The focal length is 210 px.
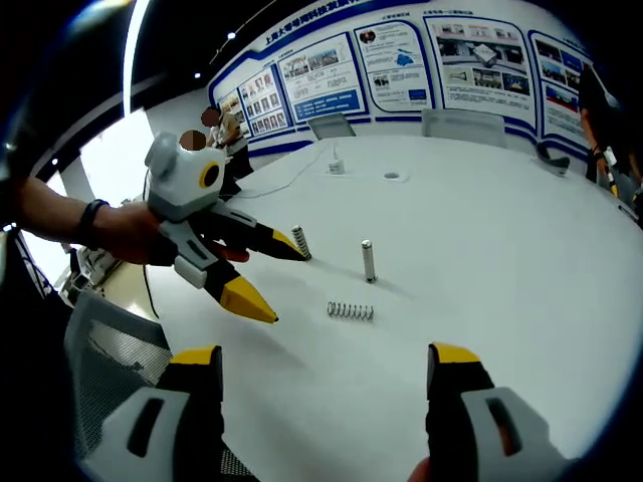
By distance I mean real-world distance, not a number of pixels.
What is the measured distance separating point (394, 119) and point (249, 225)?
226.3 cm

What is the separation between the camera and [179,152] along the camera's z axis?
5.41 inches

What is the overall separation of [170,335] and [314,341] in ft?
0.800

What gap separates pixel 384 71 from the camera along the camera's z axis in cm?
151.7

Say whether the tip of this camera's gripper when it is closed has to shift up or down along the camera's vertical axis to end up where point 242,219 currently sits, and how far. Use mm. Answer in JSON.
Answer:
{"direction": "up", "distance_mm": 95}

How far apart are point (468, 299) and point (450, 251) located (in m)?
0.087

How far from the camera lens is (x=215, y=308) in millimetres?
282

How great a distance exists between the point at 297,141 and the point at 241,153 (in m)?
0.984

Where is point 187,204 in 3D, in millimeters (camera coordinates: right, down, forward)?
(-123, -39, 157)

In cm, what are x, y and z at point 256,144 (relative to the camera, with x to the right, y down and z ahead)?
(-126.0, -191.0, 338.6)

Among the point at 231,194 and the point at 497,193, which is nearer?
the point at 497,193

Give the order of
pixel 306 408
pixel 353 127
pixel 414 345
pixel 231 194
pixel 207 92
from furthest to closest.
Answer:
pixel 207 92, pixel 353 127, pixel 231 194, pixel 414 345, pixel 306 408

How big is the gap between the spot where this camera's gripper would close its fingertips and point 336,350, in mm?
85

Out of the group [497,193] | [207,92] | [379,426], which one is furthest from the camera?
[207,92]

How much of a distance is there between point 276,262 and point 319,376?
0.660 ft

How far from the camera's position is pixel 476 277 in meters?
0.217

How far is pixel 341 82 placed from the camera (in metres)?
1.859

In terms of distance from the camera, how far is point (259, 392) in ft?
0.567

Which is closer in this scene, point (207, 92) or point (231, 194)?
point (231, 194)

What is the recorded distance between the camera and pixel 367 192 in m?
0.463

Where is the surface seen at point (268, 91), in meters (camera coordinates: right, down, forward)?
(-0.855, -2.356, 2.453)

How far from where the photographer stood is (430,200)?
381 millimetres

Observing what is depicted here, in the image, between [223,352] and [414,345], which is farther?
[223,352]

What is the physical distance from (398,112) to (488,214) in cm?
204.3

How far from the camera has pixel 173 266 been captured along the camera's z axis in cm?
42.4

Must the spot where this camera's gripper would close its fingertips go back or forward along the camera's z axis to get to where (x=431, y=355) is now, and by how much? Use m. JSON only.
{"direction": "back", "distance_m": 0.036}

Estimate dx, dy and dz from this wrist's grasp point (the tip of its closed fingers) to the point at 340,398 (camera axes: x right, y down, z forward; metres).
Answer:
(0.009, 0.075, 0.032)
